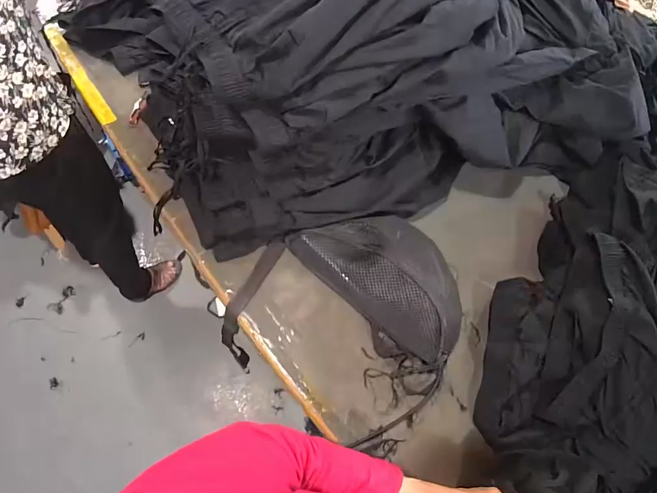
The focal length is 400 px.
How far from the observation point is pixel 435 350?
501 millimetres

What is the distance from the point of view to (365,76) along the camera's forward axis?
42.6 cm

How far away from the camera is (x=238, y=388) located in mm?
1224

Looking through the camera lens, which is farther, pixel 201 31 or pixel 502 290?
pixel 502 290

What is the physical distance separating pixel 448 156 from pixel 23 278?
1547 mm

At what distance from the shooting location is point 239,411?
1184 mm

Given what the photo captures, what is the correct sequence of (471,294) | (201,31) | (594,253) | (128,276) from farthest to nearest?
(128,276) > (471,294) > (594,253) > (201,31)

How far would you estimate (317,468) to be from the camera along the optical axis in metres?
0.341

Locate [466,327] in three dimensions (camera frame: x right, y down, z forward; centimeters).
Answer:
(20.6, 11.8, 56.2)

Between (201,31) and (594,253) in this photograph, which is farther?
(594,253)

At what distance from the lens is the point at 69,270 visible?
1.296m

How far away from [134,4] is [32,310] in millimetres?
1158

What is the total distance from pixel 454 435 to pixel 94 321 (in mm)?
1228

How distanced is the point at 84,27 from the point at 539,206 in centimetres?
105.9

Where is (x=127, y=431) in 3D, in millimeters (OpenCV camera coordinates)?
(-627, 627, 1104)

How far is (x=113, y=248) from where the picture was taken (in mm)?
1009

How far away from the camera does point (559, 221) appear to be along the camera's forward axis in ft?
2.044

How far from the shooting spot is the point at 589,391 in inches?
16.70

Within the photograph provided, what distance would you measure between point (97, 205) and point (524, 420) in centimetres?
98.1

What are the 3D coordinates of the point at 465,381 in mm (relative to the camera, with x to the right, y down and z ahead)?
(201, 191, 532)

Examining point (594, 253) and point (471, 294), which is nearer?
point (594, 253)

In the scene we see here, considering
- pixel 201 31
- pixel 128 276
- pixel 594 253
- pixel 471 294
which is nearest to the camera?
pixel 201 31

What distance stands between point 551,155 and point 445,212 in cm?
27.1
